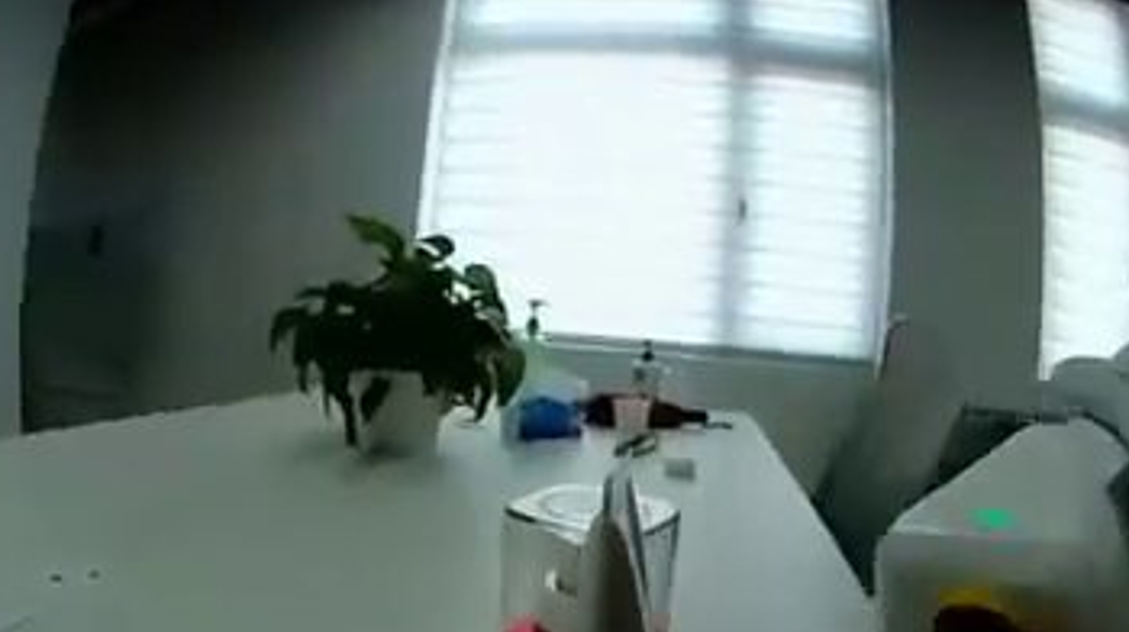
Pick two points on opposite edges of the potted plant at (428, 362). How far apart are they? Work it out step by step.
Real size ≈ 32.3 cm
Opposite edges: (323, 284), (489, 408)
Size in the image = √((489 − 323)² + (408 − 284)²) = 207 px
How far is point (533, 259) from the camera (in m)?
2.538
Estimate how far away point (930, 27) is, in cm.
219.2
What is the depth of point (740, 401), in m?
2.425
